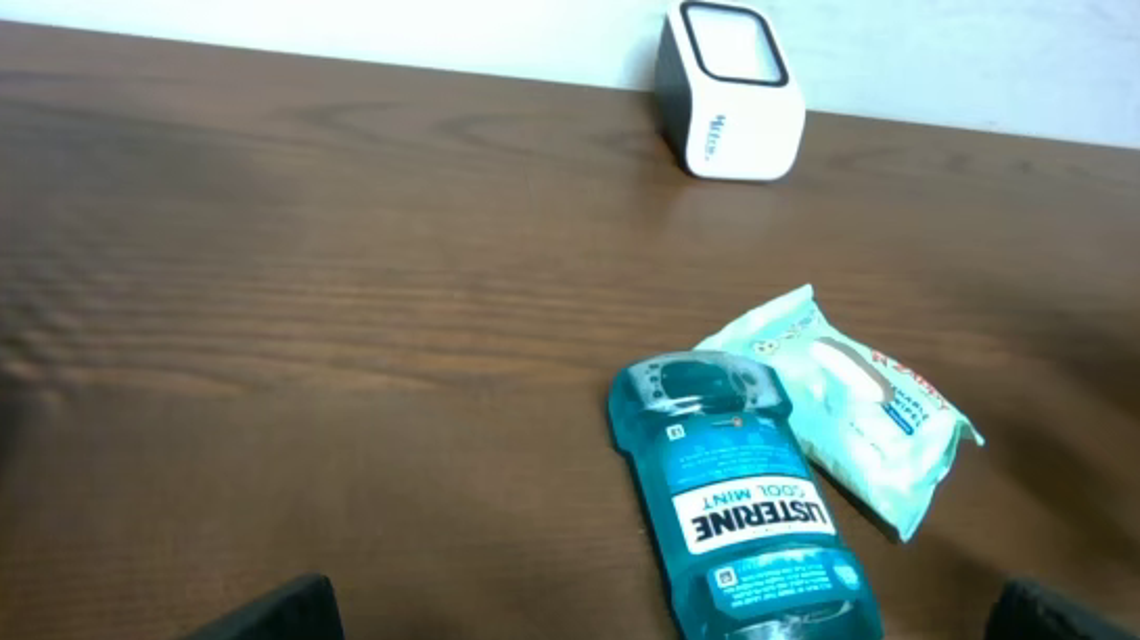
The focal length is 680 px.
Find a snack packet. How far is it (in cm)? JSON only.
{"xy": [879, 429], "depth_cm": 28.7}
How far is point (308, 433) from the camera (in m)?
0.263
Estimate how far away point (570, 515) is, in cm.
26.3
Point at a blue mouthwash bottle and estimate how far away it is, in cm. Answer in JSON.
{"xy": [772, 605], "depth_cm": 21.1}
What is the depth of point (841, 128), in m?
0.623
